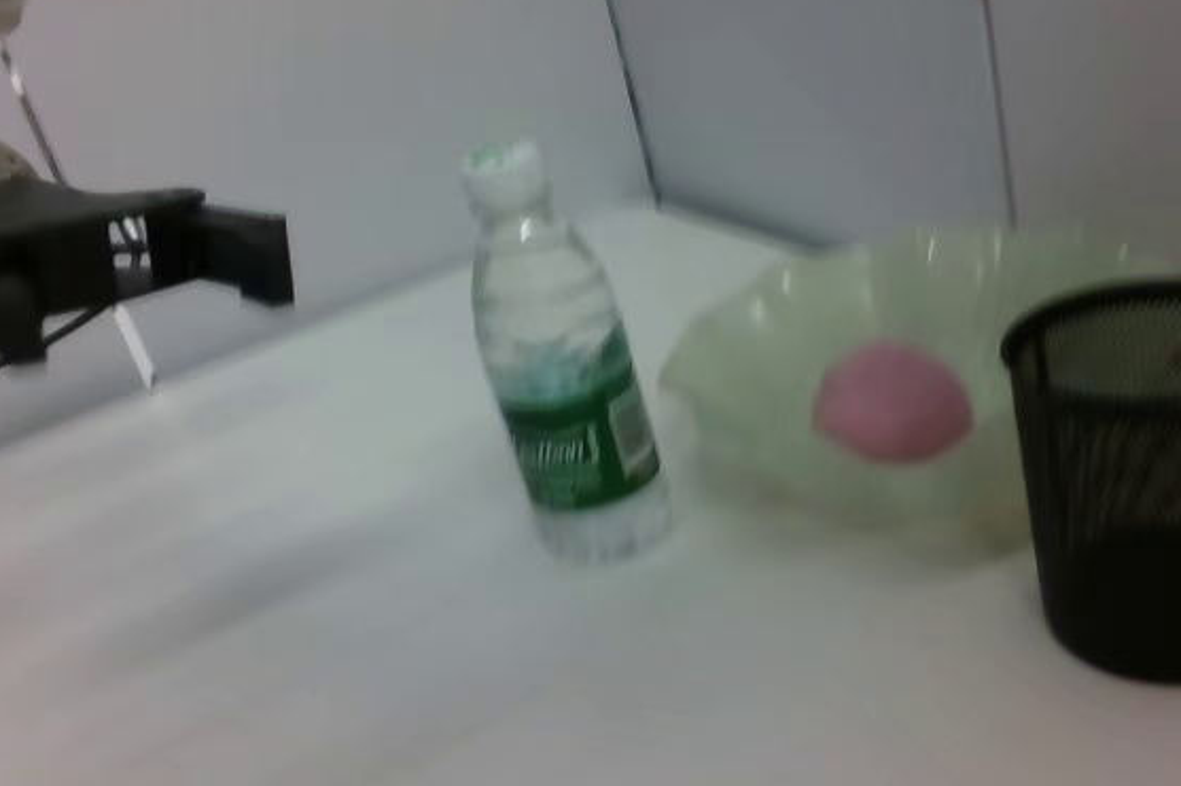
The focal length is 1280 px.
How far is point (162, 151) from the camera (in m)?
0.846
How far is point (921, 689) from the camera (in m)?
0.423
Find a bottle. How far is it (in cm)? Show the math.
Position in the image: (565, 388)
Endpoints: (491, 152), (623, 559)
Size in the image = sqrt((623 - 491)**2 + (559 - 152)**2) = 428 px
Physical size ~ 17.8 cm
Distance from the camera = focal length * physical size / size in the image = 1280 * 17.8 / 428 = 53.2 cm
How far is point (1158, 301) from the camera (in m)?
0.419
